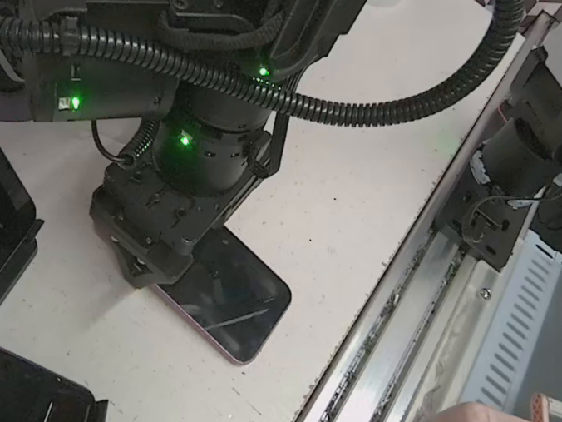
Query: Is point (20, 31) at less than 24 cm from the camera?
a) Yes b) No
Result: a
Query: point (81, 19) further than 40 cm from cam
a) No b) Yes
Result: a
Query: What's the camera's distance to point (151, 305)?
a) 9.0 cm b) 23.9 cm c) 38.9 cm d) 14.7 cm
Result: c
